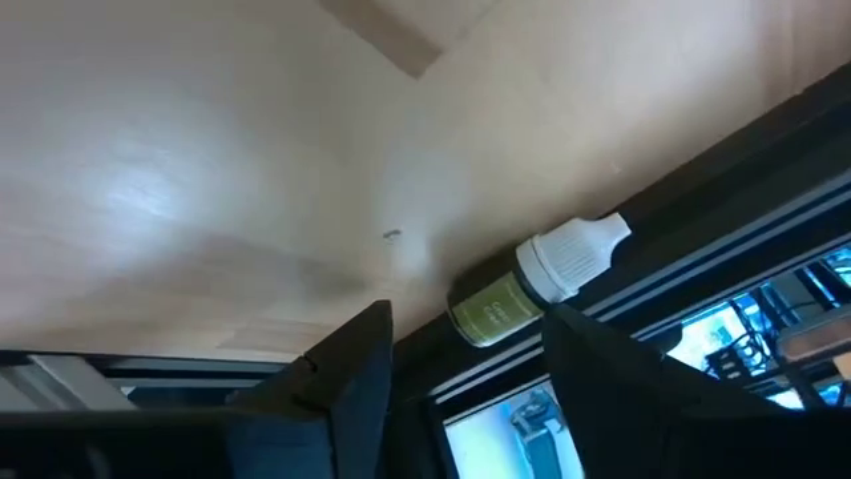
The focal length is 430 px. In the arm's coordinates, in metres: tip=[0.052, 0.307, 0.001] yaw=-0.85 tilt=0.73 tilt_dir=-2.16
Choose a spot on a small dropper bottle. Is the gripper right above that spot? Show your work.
Small dropper bottle: at (532, 288)
Spot straight below the gripper: (466, 308)
Offset right in the image ≈ 0.015 m
Offset up in the image ≈ 0.008 m
Image right, in the arm's axes = (cos(yaw), sin(yaw)) = (cos(-0.85), sin(-0.85)) = (0.660, -0.751)
Image up, in the arm's axes = (-sin(yaw), cos(yaw)) = (0.751, 0.660)
Move = offset right · image right + offset up · image up = 0.015 · (0.660, -0.751) + 0.008 · (0.751, 0.660) = (0.016, -0.006) m
Target = tip + move = (0.052, 0.307) + (0.016, -0.006) = (0.068, 0.301) m
Length of the move = √(0.016² + (-0.006)²) = 0.017 m
Lined up (within 0.02 m)? 0.017 < 0.02, so yes
